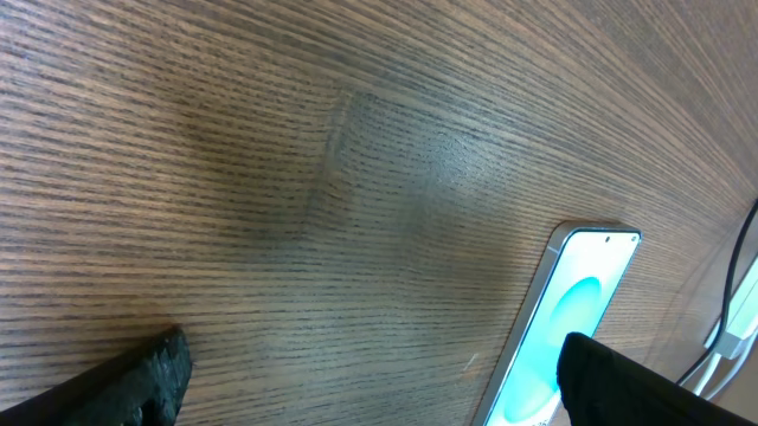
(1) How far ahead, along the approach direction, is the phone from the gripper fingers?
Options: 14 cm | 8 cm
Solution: 8 cm
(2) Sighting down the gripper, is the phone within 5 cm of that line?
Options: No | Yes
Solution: No
